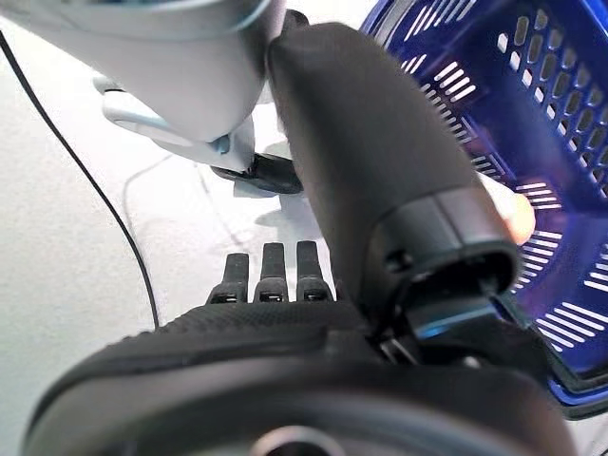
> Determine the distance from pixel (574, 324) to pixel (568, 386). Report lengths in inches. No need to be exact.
4
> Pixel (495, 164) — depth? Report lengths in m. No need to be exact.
0.50
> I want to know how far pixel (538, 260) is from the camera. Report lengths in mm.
465
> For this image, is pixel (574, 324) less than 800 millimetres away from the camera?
yes
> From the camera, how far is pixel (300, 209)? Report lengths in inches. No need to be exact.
23
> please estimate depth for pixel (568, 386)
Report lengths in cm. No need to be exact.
27
